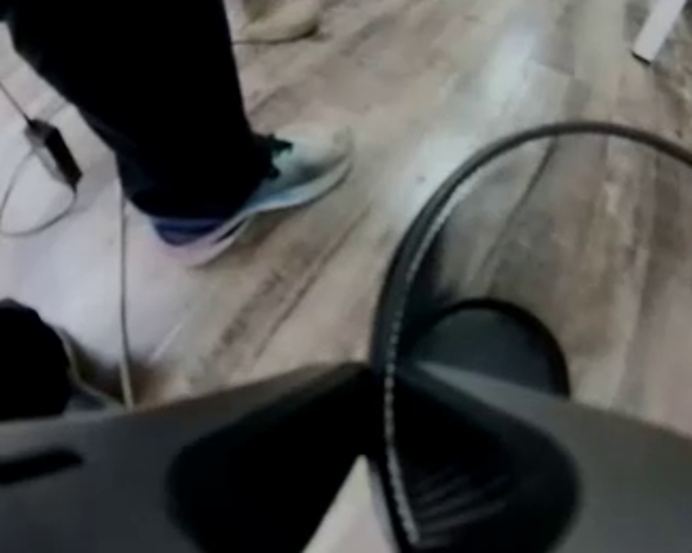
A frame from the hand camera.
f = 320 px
How far does point x=97, y=180 lie from the point of view of this shot?
roughly 19.3 inches

please estimate depth for point x=453, y=41
roughly 21.1 inches

What's the distance to point x=191, y=336 from the camera position?
roughly 15.3 inches

Q: distance between point x=289, y=346 and point x=453, y=41?
roughly 26.0 inches

What is the distance between the camera and point x=603, y=267?
roughly 14.0 inches

